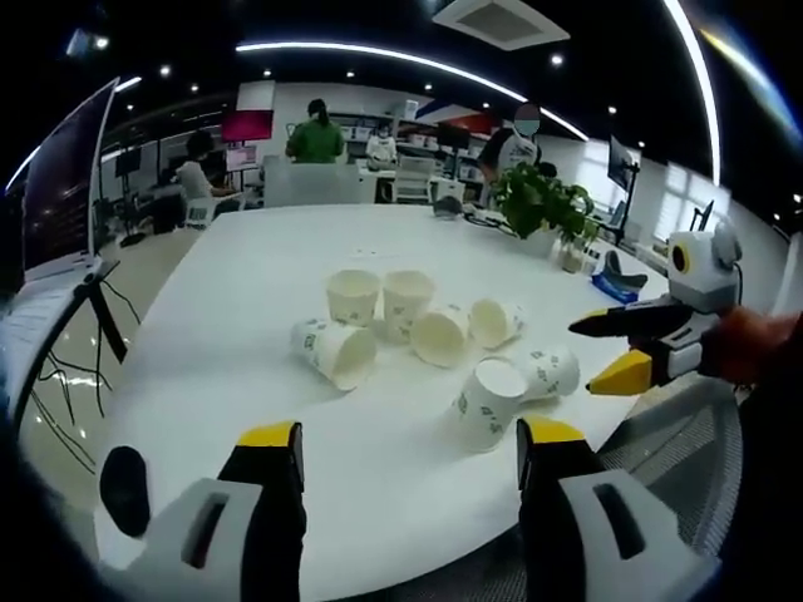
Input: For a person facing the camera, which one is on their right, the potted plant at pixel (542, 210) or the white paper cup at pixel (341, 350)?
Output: The white paper cup
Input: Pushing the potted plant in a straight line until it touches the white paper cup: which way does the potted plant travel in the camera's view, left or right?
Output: Left
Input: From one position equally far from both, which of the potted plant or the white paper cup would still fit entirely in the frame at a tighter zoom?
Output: The white paper cup
